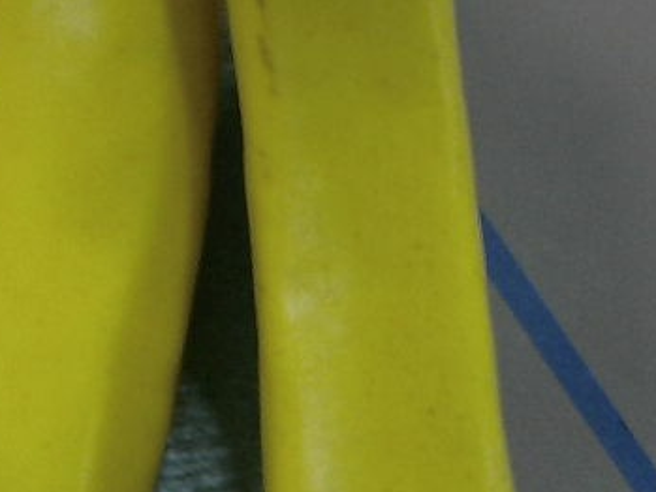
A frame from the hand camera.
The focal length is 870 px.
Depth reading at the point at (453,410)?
13.2 cm
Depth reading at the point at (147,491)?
14.3 cm
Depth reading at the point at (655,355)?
25.3 cm
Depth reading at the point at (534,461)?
23.6 cm
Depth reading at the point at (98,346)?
13.1 cm
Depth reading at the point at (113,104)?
13.2 cm
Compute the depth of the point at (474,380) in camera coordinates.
13.5 cm
